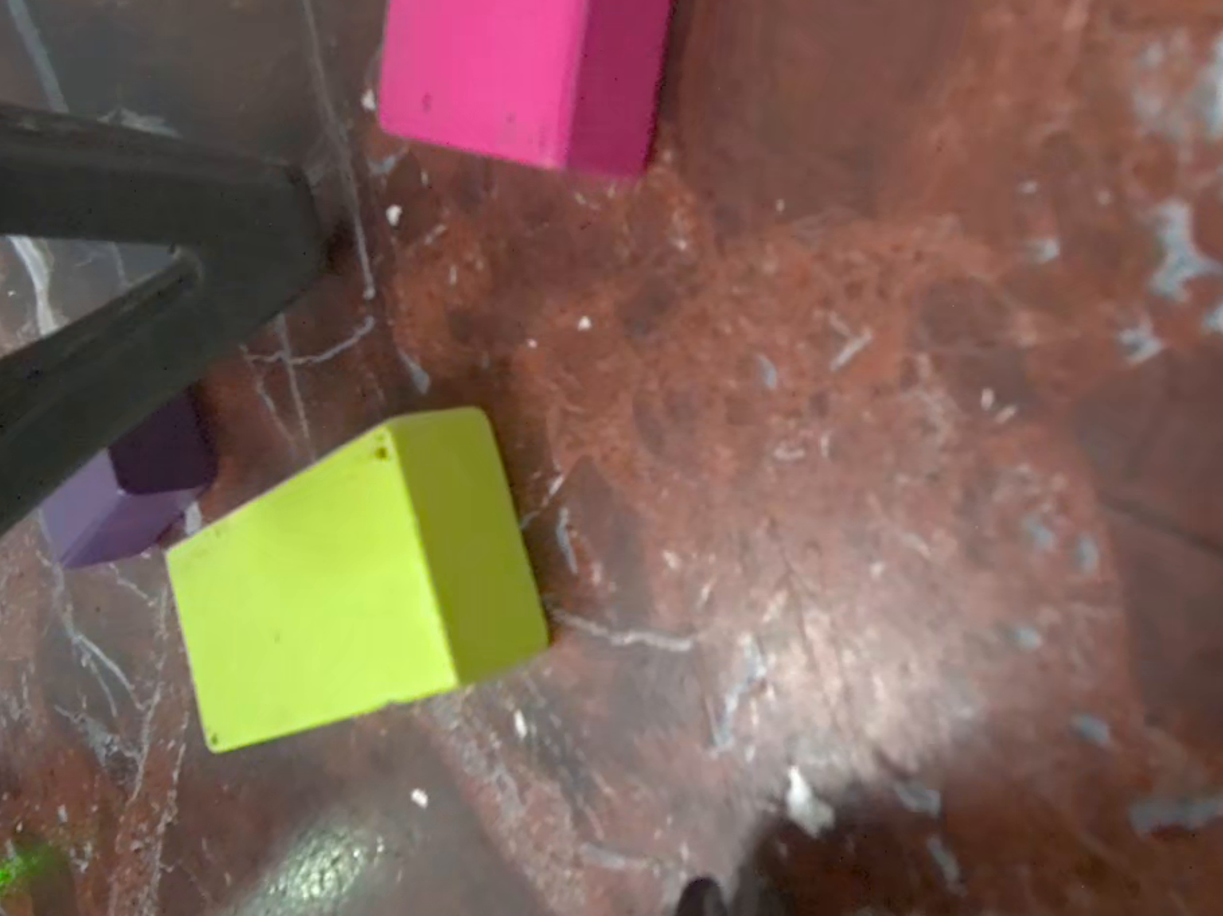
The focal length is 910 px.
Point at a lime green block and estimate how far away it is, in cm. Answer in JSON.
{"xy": [354, 589], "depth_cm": 10.8}
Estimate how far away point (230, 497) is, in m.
0.15
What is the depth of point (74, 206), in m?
0.11
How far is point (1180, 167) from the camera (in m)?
0.07
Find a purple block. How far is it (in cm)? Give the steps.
Pixel: (120, 501)
Edge pixels: (54, 553), (206, 440)
Size in pixels = sqrt((206 - 54)^2 + (553 - 440)^2) = 189 px
True size: about 3.3 cm
Depth = focal length * true size / size in pixels = 910 * 3.3 / 189 = 15.9 cm
